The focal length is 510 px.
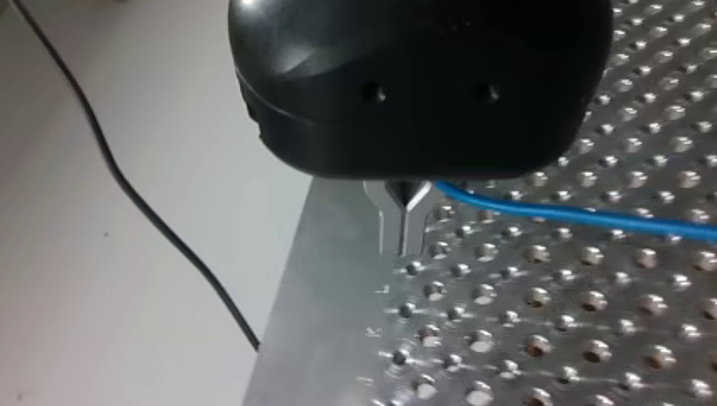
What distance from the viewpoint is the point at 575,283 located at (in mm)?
204

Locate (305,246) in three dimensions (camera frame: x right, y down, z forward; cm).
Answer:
(-2.9, 1.3, 24.8)

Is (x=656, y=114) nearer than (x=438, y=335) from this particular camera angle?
No

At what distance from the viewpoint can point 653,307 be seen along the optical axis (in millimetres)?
191

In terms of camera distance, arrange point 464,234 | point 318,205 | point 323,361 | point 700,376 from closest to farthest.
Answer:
1. point 700,376
2. point 323,361
3. point 464,234
4. point 318,205

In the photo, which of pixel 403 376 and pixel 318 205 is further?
pixel 318 205

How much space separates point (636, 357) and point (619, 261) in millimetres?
39

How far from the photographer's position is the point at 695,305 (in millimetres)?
188

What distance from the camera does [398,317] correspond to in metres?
0.214

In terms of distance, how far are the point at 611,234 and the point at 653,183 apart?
0.032 metres

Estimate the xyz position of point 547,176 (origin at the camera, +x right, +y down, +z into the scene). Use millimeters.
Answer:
(84, -19, 236)

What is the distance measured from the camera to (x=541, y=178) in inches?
9.37

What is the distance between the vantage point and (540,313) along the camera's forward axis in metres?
0.200

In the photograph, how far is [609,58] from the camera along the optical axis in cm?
27.0

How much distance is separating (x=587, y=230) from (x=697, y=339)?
0.056 meters

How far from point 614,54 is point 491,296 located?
15.4 cm

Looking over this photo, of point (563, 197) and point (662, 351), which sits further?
point (563, 197)

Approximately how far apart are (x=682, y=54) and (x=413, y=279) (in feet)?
0.591

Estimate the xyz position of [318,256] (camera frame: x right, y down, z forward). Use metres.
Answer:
(-0.022, 0.018, 0.243)

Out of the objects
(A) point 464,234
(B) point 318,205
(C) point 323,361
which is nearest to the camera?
(C) point 323,361

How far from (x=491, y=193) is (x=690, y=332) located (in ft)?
0.313

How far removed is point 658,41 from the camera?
268 mm

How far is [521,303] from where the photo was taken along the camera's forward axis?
204mm
